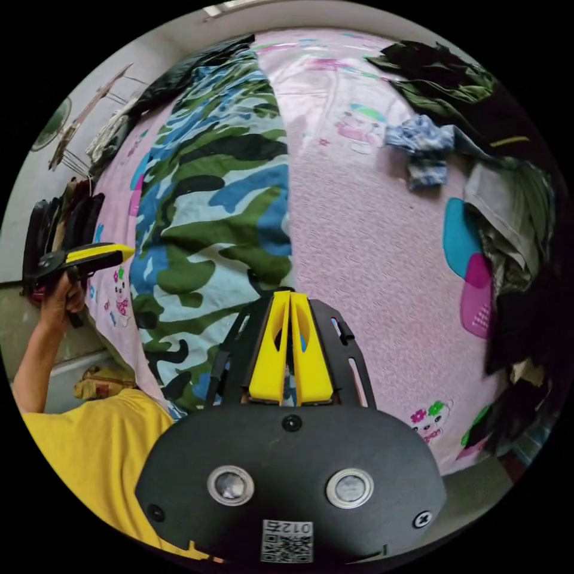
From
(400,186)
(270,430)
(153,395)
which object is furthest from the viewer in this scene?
(153,395)

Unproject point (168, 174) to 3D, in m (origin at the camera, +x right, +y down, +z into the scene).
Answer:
(-0.219, -0.216, 0.211)

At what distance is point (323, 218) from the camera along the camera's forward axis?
20.6 cm

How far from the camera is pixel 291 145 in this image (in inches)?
7.91

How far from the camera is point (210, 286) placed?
0.22 meters

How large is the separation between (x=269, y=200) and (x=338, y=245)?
107mm

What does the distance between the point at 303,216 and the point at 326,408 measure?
21.4cm

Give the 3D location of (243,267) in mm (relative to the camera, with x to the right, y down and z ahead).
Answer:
(-58, -33, 210)

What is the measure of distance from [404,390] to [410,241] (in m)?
0.22

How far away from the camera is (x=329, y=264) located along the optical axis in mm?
210

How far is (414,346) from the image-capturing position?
0.20 meters

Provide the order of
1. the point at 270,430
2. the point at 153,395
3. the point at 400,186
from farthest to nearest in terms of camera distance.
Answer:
the point at 153,395 → the point at 400,186 → the point at 270,430

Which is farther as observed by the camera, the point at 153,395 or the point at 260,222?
the point at 153,395

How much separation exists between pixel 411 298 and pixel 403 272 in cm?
3.8

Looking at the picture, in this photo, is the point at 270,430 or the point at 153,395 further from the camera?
the point at 153,395

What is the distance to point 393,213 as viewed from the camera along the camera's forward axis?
0.19 meters

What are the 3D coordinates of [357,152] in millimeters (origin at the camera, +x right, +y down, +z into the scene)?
(105, -214, 189)

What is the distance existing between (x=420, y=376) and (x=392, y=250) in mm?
198

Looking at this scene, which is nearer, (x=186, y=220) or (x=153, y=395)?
(x=186, y=220)

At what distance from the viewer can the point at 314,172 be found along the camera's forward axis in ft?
0.66

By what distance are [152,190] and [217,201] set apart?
18.3 cm

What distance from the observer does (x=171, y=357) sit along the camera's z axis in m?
0.23

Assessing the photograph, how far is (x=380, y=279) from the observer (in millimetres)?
199
